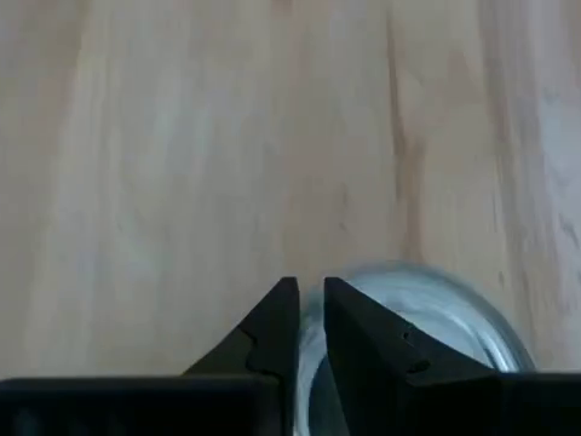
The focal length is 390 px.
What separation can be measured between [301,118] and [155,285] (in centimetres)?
9.6

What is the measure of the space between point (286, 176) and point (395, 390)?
4.68 inches

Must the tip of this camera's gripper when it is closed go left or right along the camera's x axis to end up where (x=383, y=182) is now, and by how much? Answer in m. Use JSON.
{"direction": "right", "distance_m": 0.035}

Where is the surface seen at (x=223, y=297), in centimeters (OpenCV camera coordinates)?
(-2.6, 3.1, 15.1)

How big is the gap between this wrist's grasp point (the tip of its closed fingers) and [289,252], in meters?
0.051

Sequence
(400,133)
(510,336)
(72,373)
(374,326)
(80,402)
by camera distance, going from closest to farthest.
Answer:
(80,402), (374,326), (72,373), (510,336), (400,133)

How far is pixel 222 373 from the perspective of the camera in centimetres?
5.8

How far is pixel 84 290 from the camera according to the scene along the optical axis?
0.146m

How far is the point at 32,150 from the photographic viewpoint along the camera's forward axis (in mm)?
158

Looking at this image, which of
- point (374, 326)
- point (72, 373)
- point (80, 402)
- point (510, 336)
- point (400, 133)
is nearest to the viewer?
point (80, 402)

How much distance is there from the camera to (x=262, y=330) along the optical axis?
73 mm

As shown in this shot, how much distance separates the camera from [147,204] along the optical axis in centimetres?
15.8

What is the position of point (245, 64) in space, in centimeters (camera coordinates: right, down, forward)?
(-2.1, -7.1, 18.2)

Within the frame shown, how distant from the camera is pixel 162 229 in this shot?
0.156 m

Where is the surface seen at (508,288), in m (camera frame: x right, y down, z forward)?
(0.091, 0.030, 0.167)

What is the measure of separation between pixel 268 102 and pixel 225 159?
34 mm

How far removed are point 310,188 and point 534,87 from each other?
127 millimetres

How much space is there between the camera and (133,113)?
0.169 m

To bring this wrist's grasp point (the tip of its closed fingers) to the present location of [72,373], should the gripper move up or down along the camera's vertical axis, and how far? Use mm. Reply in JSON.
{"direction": "down", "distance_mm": 36}

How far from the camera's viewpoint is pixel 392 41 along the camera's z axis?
0.196m

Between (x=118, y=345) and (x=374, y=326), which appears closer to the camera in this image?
(x=374, y=326)

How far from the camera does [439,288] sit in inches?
6.40

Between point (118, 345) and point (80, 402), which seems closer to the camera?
point (80, 402)

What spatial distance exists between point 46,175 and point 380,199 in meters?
0.140

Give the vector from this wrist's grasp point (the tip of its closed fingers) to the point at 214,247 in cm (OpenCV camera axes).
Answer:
(-3.6, -0.8, 4.7)

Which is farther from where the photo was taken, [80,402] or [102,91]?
[102,91]

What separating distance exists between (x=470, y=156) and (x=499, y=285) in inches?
2.31
